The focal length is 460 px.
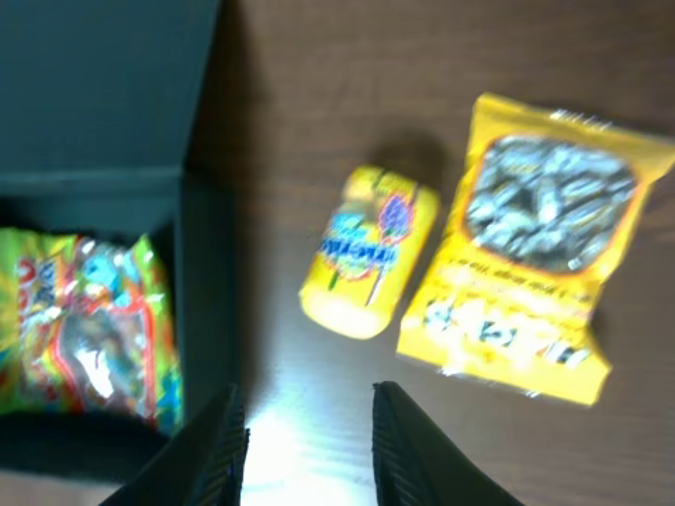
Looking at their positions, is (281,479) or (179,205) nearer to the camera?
(179,205)

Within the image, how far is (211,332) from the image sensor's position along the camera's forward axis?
0.934 ft

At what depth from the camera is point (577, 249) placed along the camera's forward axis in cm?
25.7

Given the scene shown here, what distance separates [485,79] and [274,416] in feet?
0.879

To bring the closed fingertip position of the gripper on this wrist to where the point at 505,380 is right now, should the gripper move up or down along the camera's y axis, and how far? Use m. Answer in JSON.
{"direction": "down", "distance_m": 0.042}

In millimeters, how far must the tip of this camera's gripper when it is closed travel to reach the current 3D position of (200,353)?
191

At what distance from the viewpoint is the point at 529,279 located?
260 millimetres

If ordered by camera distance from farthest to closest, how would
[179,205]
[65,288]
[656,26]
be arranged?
1. [65,288]
2. [656,26]
3. [179,205]

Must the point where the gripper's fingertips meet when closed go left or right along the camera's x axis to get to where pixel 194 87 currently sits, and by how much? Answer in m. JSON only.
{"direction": "left", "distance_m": 0.076}

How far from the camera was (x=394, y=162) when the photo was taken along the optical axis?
306 millimetres

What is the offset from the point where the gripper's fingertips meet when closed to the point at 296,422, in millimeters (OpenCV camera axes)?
(-22, 86, 228)

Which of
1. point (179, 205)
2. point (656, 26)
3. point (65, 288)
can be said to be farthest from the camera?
point (65, 288)

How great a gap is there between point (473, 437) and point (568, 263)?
131 mm

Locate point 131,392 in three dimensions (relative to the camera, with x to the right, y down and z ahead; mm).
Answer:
(-144, 98, 308)

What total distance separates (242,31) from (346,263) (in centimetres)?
18.6

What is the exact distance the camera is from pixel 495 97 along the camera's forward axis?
0.295 metres

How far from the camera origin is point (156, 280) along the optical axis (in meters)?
0.299

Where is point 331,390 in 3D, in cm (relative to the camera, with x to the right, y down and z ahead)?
(-0.5, 9.5, 31.8)

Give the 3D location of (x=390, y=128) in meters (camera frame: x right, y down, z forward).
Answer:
(0.034, -0.082, 0.305)

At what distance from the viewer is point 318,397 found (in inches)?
12.59

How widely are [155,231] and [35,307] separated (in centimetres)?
10.6

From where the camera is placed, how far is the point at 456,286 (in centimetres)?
27.5

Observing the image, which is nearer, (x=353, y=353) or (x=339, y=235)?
(x=339, y=235)

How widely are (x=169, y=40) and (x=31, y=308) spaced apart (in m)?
0.217

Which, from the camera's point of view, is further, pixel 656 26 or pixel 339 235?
pixel 656 26

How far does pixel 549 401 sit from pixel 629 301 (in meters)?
0.078

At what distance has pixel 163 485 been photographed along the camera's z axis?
0.182 ft
